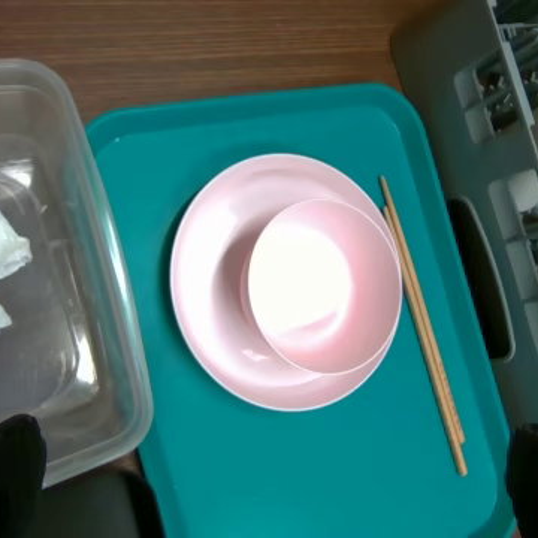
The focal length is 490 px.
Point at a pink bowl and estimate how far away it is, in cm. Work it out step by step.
Position in the image: (325, 278)
Edges: (324, 199), (324, 372)
Size in the image = 372 - 199 = 173 px
True size ≈ 12.2 cm
Distance = focal length × true size / size in the image = 490 × 12.2 / 173 = 34.6 cm
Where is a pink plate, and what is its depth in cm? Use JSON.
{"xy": [278, 180], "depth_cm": 36.5}
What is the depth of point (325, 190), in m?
0.379
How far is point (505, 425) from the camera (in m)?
0.431
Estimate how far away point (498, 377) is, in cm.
44.3
